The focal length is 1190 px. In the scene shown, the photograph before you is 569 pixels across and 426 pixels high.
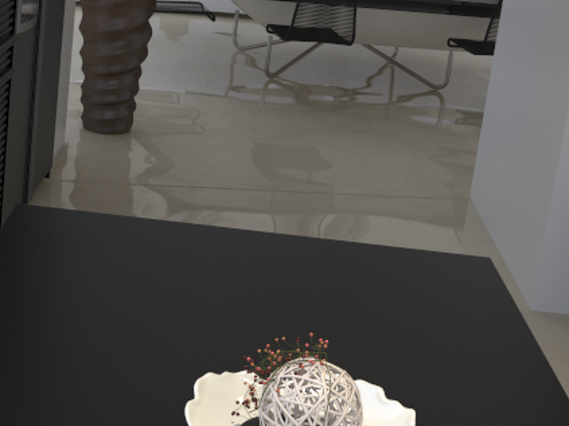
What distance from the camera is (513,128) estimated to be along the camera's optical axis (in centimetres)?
534

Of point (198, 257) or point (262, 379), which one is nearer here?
point (262, 379)

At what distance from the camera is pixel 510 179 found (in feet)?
17.4

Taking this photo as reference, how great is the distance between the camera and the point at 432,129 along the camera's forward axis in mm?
7488

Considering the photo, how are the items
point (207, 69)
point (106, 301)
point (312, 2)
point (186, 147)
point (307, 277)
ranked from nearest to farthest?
1. point (106, 301)
2. point (307, 277)
3. point (186, 147)
4. point (312, 2)
5. point (207, 69)

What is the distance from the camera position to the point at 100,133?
21.0ft

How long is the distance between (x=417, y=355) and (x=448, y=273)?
0.43 meters

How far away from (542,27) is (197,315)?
10.9 ft

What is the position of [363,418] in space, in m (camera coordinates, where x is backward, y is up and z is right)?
(-1.76, -0.30, 0.11)

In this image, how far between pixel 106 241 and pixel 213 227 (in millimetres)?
259

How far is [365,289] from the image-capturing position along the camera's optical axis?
2287 millimetres

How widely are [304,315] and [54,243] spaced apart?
52 centimetres

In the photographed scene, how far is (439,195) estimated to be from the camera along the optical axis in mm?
6091

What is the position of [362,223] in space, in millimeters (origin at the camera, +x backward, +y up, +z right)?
(-5488, -47, 353)

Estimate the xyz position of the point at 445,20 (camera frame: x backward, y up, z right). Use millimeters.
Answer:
(-8128, 1309, 1096)

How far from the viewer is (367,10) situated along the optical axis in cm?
793

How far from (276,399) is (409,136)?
18.8 feet

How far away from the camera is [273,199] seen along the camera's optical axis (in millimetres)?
5667

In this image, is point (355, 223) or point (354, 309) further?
point (355, 223)

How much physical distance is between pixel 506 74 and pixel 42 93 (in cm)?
214

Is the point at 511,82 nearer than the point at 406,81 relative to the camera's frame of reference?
Yes

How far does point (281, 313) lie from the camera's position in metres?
2.12

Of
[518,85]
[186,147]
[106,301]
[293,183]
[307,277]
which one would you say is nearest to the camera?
[106,301]
